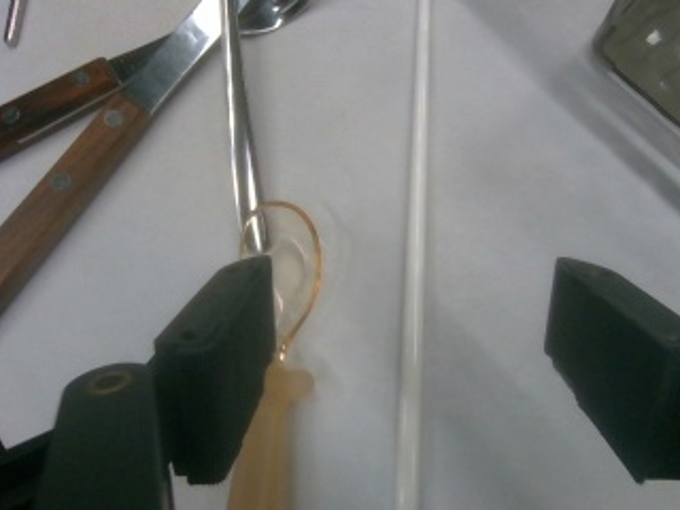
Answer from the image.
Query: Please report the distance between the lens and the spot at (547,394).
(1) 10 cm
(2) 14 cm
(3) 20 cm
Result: (2)
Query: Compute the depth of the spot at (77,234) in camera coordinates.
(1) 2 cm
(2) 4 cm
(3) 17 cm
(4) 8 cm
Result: (3)
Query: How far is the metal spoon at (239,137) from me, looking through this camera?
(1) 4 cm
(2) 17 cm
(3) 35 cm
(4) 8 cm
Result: (2)
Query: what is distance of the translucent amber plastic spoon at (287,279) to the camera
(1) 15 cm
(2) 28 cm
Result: (1)
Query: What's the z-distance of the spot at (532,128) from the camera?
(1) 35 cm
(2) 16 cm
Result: (2)
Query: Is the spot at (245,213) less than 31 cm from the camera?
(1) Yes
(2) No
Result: (1)
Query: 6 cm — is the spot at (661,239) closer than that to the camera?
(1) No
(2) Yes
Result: (1)
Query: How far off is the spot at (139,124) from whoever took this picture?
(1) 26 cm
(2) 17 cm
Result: (2)
